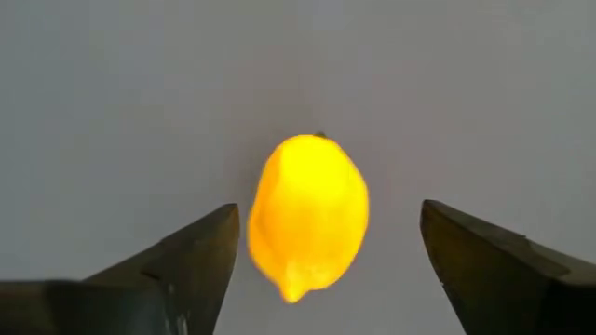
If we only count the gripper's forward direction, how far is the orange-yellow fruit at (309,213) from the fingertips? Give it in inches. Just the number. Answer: 0.3
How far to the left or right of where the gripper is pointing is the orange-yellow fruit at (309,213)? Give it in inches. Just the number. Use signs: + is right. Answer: -0.2
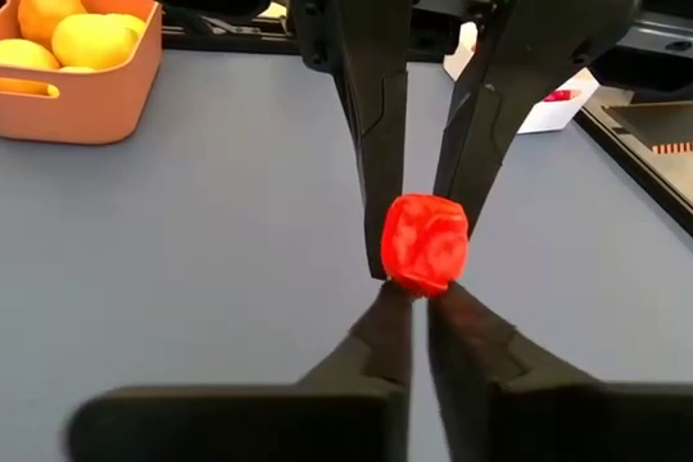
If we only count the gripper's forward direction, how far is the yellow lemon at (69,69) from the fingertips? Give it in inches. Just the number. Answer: 9.3
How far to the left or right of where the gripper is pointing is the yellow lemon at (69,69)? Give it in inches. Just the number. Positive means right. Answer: -9.3
